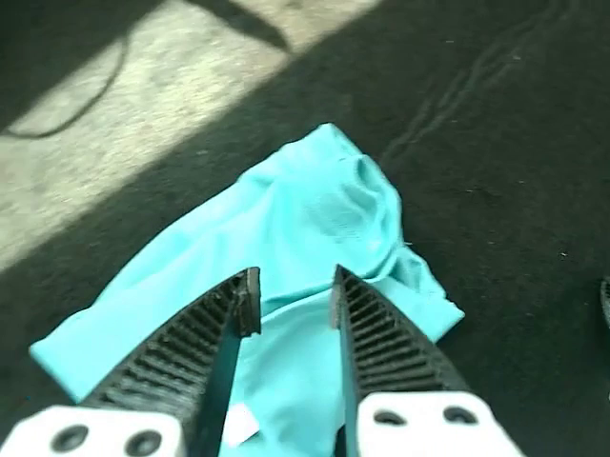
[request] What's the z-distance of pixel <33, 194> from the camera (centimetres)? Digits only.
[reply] 20.8
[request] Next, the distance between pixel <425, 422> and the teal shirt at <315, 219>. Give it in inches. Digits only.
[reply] 5.5
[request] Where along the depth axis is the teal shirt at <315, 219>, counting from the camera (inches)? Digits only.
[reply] 8.2
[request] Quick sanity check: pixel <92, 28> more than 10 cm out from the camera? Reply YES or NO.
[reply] YES
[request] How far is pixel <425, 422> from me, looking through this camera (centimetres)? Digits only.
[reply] 7.5
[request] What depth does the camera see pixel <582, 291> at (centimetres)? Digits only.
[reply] 22.7
